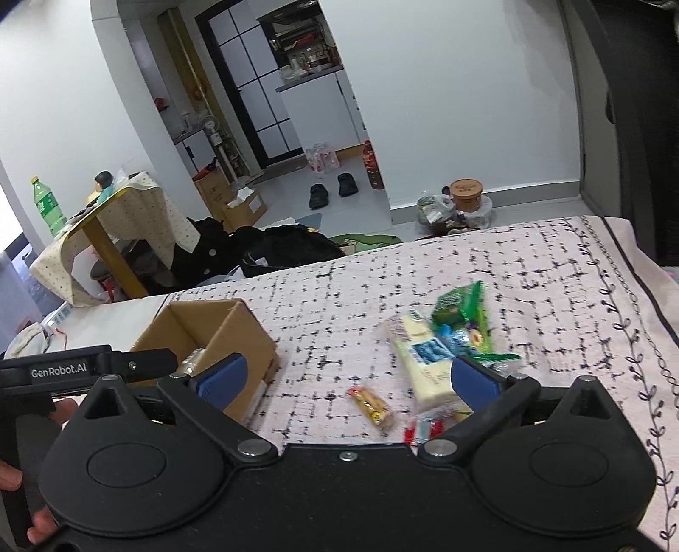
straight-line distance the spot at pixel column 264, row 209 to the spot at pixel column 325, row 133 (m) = 0.84
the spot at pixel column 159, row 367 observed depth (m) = 0.17
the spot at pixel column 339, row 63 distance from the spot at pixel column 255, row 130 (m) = 1.24
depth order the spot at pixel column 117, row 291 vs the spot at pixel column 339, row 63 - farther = spot at pixel column 339, row 63
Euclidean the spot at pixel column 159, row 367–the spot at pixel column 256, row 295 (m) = 0.32
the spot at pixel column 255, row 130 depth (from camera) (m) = 2.91
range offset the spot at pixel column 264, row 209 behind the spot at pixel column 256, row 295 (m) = 1.62
